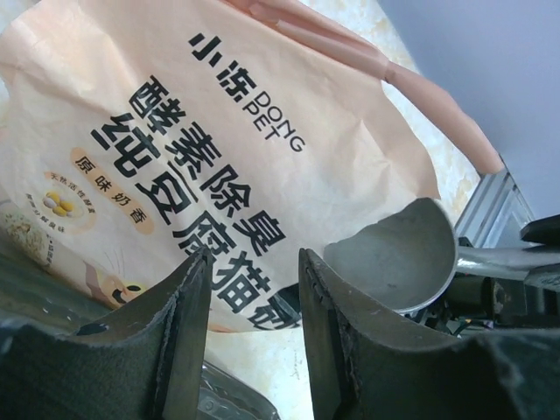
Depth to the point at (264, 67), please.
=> 16.4 centimetres
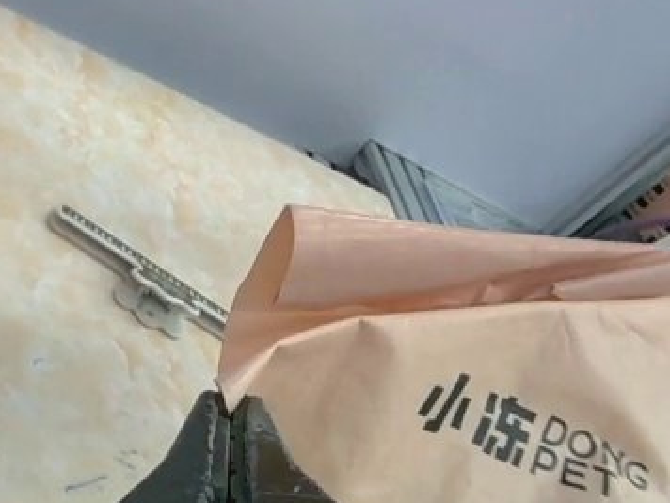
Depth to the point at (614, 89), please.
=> 89.0 centimetres
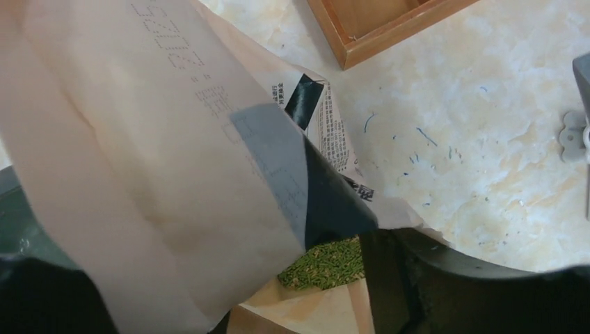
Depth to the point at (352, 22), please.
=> 27.6 centimetres
